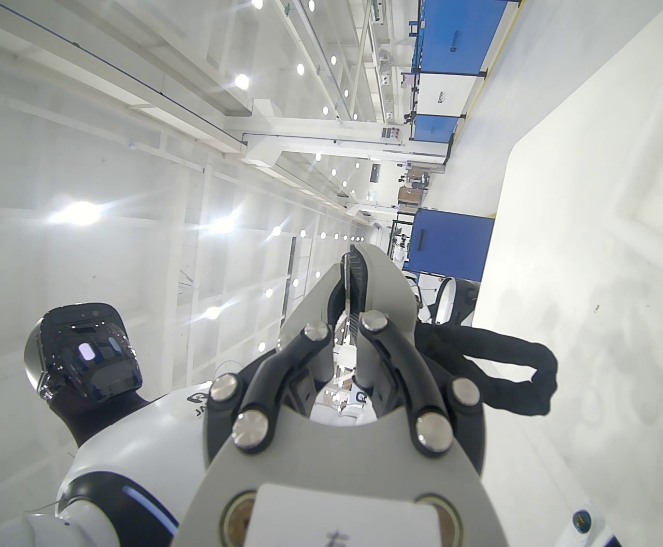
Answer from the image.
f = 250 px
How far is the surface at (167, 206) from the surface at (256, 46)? Roughly 2.61 metres
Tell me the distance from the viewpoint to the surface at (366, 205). Roughly 5.37 metres
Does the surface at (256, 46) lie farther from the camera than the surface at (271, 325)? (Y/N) N
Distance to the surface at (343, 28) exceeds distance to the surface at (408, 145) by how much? Roughly 0.73 metres
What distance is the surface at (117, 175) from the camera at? Roughly 2.42 metres
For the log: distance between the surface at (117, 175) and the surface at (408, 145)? Roughly 3.78 metres
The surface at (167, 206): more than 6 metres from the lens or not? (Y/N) N
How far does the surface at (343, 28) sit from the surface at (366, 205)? Roughly 3.40 metres
